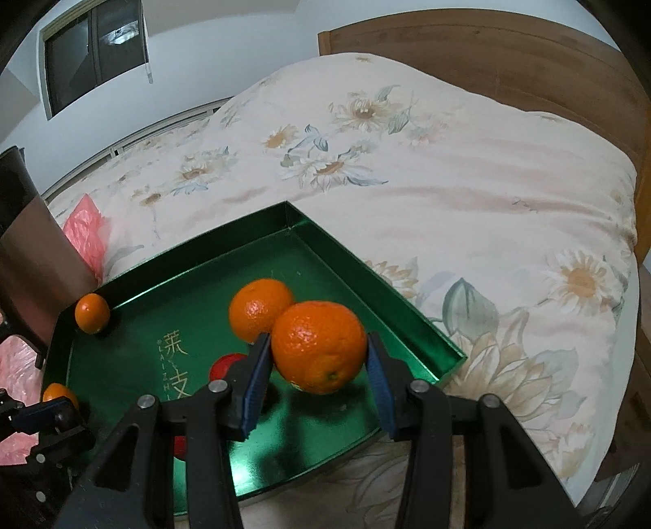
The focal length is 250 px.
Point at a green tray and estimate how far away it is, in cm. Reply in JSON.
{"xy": [163, 340], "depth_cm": 16.8}
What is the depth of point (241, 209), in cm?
29.1
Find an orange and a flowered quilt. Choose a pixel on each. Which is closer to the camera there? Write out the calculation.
Orange: at (317, 338), depth ≈ 9.8 cm
Flowered quilt: at (496, 215), depth ≈ 21.9 cm
Compare the depths: 9.8 < 21.9
Closer: orange
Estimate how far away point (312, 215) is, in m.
0.269
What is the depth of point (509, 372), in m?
0.113
